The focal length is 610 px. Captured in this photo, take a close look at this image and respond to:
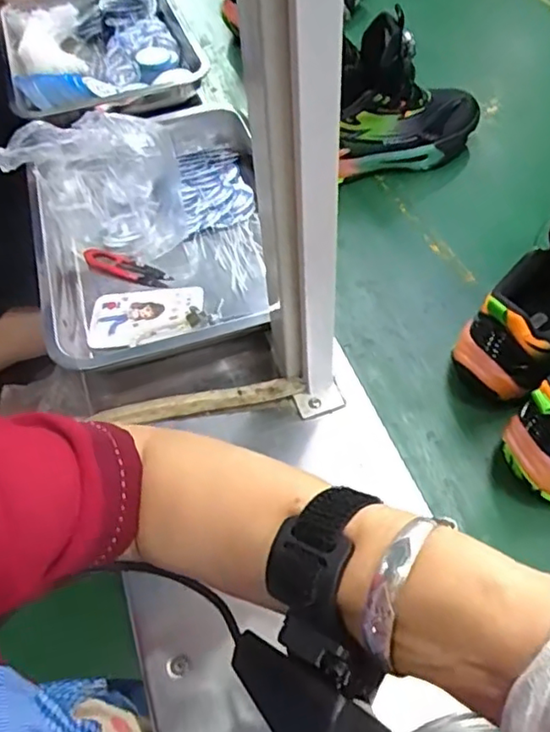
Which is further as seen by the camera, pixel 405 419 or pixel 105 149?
pixel 105 149

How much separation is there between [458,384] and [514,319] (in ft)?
0.384

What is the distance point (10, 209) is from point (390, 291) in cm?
52.1

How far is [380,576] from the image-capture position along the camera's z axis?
0.215 meters

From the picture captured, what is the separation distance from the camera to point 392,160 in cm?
74.8

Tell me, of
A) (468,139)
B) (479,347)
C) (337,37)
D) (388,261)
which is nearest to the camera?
(337,37)

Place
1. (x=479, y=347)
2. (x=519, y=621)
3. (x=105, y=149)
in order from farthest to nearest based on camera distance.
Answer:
1. (x=105, y=149)
2. (x=479, y=347)
3. (x=519, y=621)

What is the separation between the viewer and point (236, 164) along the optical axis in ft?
2.355

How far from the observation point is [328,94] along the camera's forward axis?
0.320 m

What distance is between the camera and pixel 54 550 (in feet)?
0.875

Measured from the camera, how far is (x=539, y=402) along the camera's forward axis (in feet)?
1.380

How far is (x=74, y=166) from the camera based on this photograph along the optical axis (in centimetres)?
65.6

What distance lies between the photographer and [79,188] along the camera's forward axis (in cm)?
68.2

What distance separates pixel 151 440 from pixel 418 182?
573 mm

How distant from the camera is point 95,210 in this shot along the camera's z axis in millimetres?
666

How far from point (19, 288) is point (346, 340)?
2.080ft

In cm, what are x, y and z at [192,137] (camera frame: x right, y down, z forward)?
(-10.2, -28.4, 74.5)

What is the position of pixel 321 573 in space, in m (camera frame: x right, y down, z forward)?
(0.017, 0.076, 0.225)

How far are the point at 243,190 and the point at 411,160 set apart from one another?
0.222 meters

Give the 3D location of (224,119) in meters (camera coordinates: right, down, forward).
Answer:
(-0.061, -0.301, 0.730)

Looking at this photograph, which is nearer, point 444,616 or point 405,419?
point 444,616

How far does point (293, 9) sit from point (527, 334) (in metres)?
0.307

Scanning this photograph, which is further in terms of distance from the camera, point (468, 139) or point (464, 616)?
point (468, 139)
